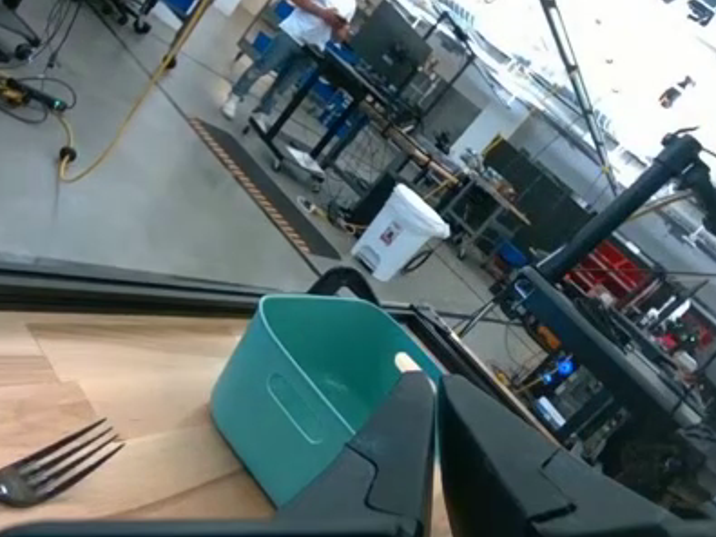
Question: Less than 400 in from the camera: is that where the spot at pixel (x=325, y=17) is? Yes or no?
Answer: yes

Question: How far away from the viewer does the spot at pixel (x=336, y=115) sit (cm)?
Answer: About 494.8 cm.

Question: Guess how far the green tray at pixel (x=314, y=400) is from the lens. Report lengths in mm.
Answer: Approximately 322 mm.

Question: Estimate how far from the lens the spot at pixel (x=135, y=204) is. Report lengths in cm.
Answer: It's about 268.6 cm away.

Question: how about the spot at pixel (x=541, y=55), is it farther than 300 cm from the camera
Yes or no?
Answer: yes

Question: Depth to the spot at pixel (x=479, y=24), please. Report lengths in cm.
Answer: I'd say 472.1 cm.

